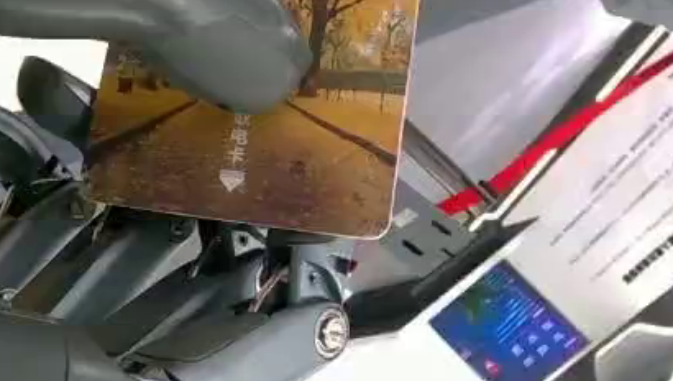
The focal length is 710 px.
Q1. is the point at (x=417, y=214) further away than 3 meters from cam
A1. No.

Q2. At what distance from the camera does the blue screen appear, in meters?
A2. 9.1 meters.

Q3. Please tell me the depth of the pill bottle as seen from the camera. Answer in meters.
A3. Pill bottle not visible.

